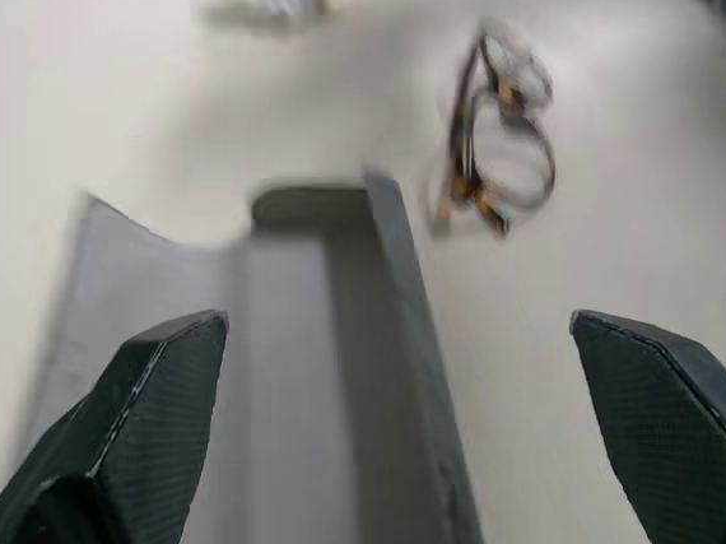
| point column 145, row 458-to-point column 489, row 157 depth gap | 16.2 centimeters |
| point column 271, row 477/point column 352, row 196 closer to camera | point column 271, row 477 |
| point column 554, row 91/point column 662, row 398 farther from lens | point column 554, row 91 |
| point column 172, row 390 range from camera | 7.4 centimeters |
| distance point column 172, row 390 to point column 662, row 398 | 7.1 centimeters |
